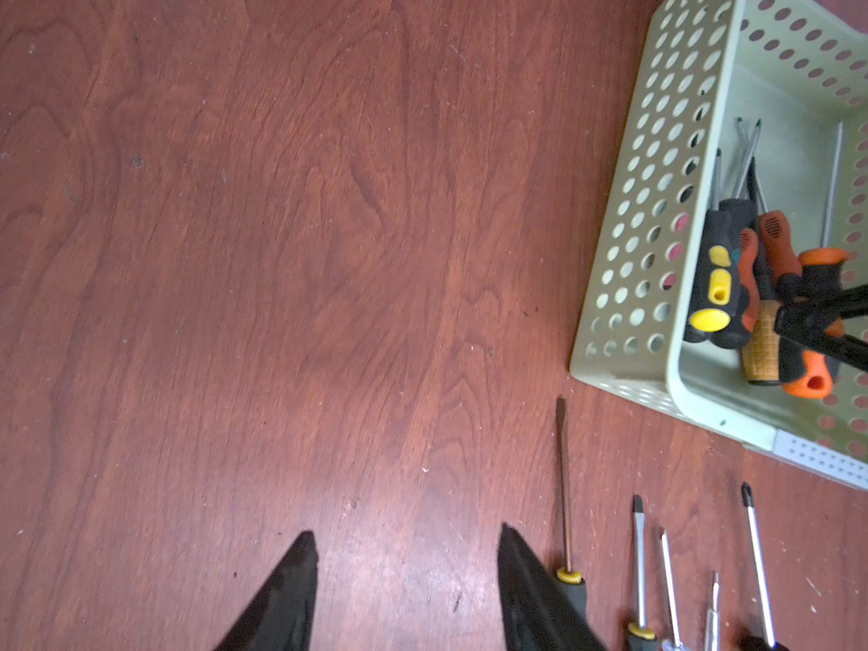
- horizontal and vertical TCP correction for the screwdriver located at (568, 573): right by 9 centimetres, down by 13 centimetres
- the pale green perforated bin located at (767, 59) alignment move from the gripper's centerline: right by 27 centimetres, up by 14 centimetres
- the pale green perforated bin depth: 28 centimetres
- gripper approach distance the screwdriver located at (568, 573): 7 centimetres
